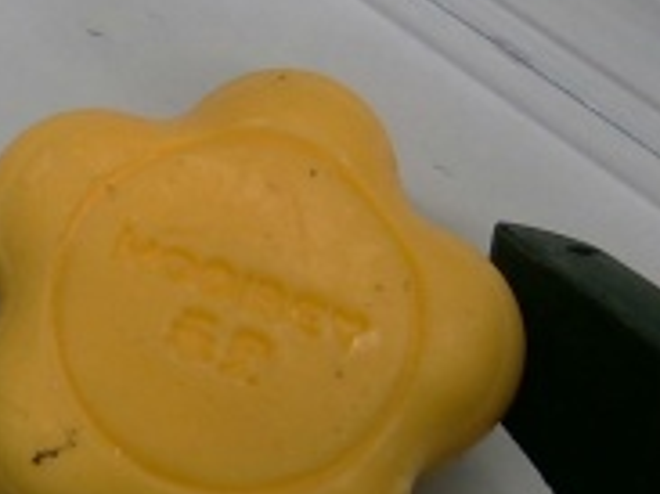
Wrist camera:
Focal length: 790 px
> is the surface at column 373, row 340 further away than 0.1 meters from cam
No
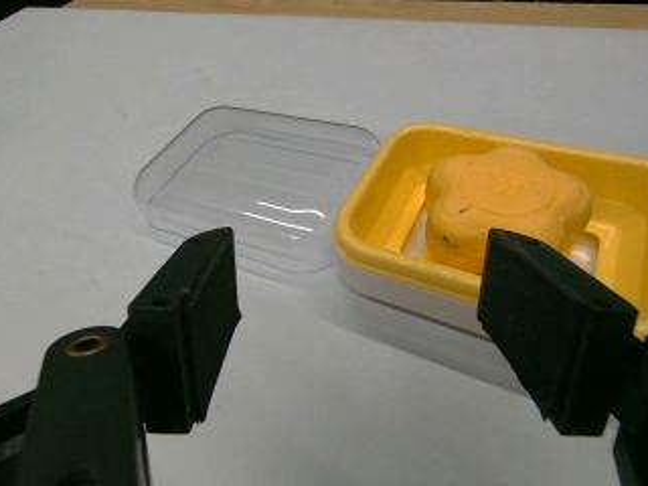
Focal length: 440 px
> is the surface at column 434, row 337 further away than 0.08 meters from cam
Yes
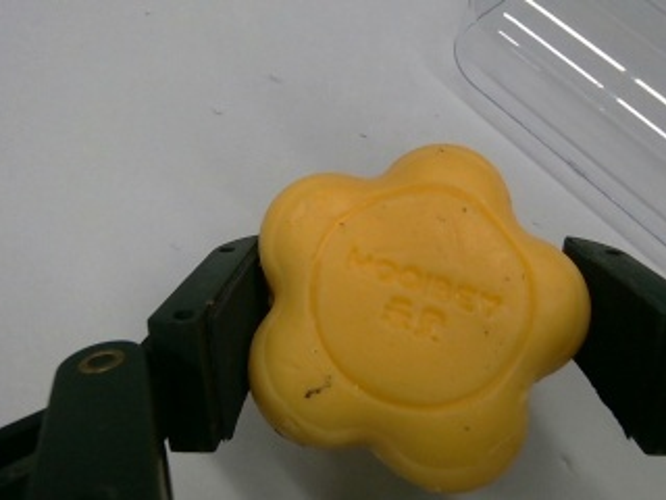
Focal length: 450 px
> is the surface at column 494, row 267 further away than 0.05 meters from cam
Yes
